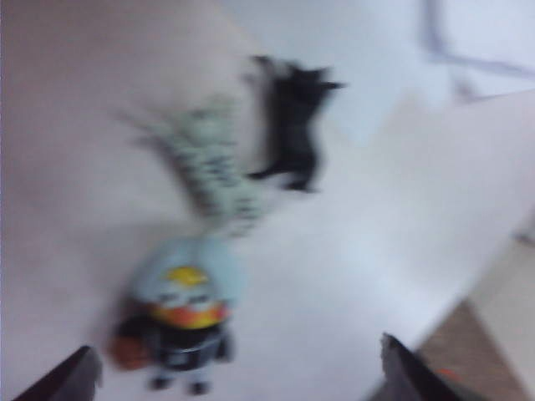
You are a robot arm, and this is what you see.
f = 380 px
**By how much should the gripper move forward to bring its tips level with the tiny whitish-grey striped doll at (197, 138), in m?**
0.087 m.

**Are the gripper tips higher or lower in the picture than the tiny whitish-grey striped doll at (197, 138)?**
Lower.

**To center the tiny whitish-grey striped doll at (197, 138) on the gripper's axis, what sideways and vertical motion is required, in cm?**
2.4 cm to the left / 2.5 cm up.

